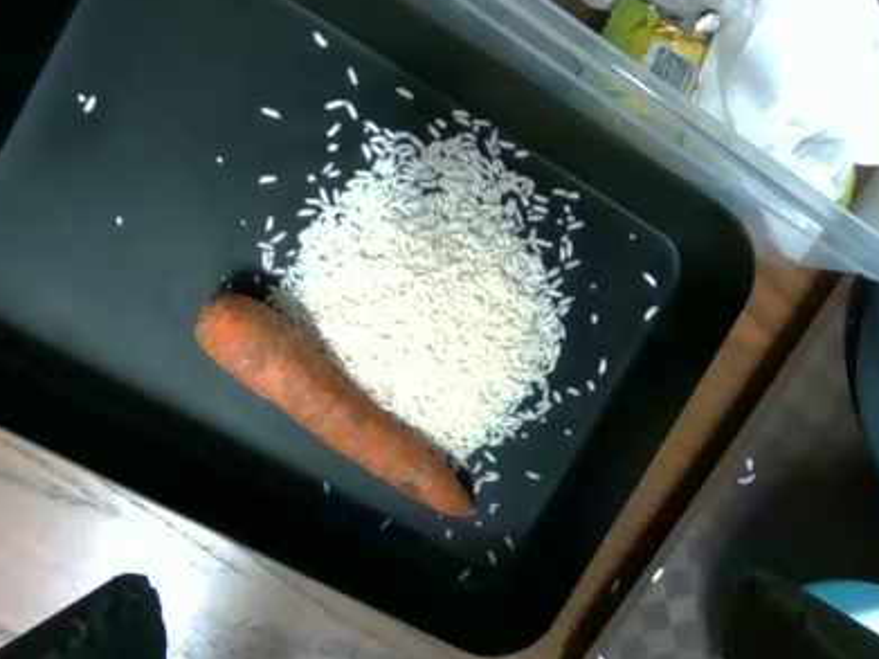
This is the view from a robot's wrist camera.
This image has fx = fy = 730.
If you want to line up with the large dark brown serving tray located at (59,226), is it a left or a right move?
left
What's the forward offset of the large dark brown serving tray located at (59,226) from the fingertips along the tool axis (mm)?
190
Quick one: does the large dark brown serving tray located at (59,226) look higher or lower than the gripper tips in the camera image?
higher
